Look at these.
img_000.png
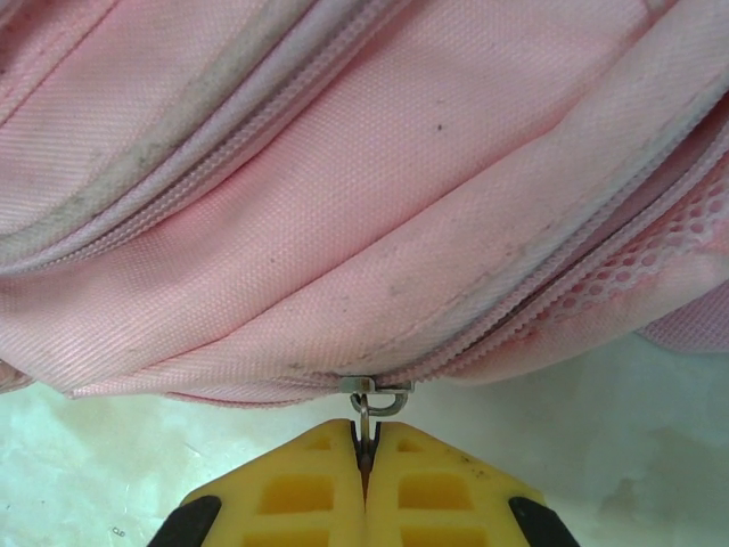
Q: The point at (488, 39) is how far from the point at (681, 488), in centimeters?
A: ~12.9 centimeters
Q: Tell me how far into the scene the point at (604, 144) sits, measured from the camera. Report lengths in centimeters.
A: ~9.2 centimeters
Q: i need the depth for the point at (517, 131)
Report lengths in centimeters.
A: ~9.4 centimeters
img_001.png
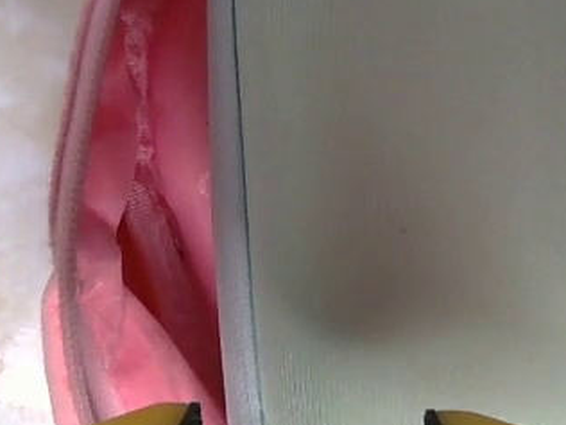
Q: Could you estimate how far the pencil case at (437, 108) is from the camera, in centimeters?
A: ~11.5 centimeters
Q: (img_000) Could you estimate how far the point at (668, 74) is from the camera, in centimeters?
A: ~8.9 centimeters
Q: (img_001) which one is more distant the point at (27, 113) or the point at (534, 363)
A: the point at (27, 113)
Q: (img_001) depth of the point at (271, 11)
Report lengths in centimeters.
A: ~11.0 centimeters
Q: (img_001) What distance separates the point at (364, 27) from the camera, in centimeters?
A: ~11.2 centimeters
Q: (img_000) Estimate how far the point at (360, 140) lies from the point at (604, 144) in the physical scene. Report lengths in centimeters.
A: ~5.0 centimeters
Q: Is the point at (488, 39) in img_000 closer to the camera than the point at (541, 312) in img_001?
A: yes
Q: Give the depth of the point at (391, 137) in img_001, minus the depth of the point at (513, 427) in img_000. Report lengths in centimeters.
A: -2.0 centimeters
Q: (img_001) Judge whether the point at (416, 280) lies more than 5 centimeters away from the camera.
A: yes
